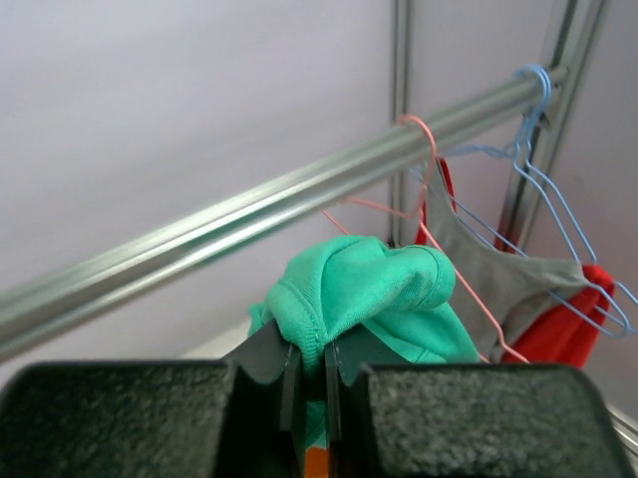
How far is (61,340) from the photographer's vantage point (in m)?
0.664

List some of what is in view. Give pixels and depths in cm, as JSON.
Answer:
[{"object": "fabric", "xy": [369, 289], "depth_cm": 10.9}]

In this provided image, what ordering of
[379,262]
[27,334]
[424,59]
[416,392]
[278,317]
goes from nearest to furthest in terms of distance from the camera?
1. [416,392]
2. [278,317]
3. [379,262]
4. [27,334]
5. [424,59]

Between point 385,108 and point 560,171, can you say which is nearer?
point 560,171

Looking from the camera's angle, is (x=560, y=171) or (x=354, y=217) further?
(x=354, y=217)

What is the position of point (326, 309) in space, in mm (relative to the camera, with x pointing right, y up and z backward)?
(1, -17, -103)

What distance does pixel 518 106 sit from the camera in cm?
38.7

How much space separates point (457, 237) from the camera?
0.571 m

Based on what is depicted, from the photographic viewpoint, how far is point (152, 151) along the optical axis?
0.587m

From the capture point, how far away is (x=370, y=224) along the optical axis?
96.4cm

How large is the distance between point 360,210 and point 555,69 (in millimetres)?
545

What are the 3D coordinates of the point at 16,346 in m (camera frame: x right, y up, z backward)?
(-0.184, -0.061, -0.233)

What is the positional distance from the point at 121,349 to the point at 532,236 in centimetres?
75.3

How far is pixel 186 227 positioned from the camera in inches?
10.62

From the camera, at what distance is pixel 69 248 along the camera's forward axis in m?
0.592

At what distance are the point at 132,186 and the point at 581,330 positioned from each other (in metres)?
0.640

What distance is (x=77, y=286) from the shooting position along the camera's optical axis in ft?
0.789

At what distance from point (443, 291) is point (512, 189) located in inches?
18.40
